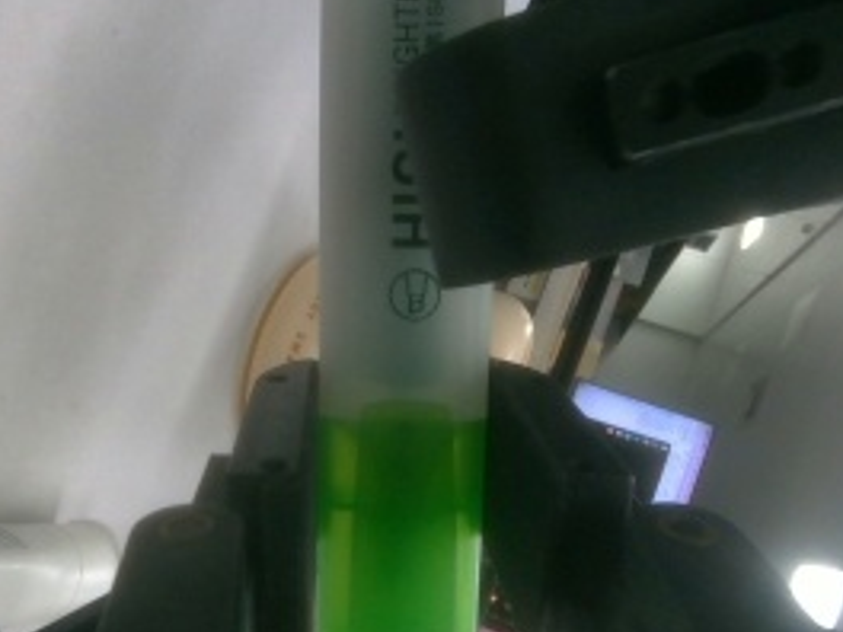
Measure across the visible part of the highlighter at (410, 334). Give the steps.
Real size ~ 2.0 cm
Edge pixels: (320, 331), (486, 337)
Size in the image = sqrt((486 - 320)**2 + (337 - 331)**2) = 166 px
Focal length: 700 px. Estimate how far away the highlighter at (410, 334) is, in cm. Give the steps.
Distance = focal length * real size / size in the image = 700 * 2.0 / 166 = 8.4 cm
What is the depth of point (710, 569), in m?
0.062
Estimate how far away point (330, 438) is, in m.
0.085
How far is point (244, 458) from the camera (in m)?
0.073
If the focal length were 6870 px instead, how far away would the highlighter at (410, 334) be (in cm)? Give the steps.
Distance = focal length * real size / size in the image = 6870 * 2.0 / 166 = 82.8 cm
